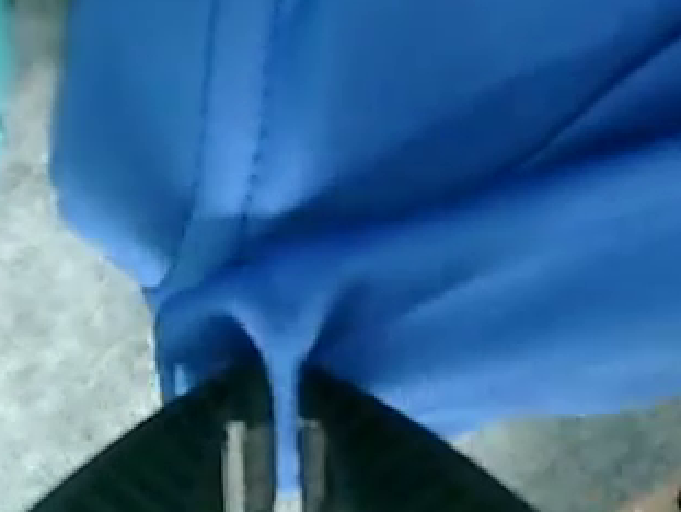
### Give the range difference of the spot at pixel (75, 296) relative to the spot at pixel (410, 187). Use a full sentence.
The depth gap between the spot at pixel (410, 187) and the farther spot at pixel (75, 296) is 1.0 inches.

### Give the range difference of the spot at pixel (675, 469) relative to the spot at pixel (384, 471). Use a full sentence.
The depth gap between the spot at pixel (384, 471) and the farther spot at pixel (675, 469) is 3.9 inches.

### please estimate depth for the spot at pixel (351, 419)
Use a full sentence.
From the look of it, the spot at pixel (351, 419) is 4.7 inches from the camera.

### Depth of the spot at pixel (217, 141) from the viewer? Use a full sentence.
The depth of the spot at pixel (217, 141) is 4.6 inches.

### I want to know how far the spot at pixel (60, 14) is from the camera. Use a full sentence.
The spot at pixel (60, 14) appears at a camera distance of 4.9 inches.

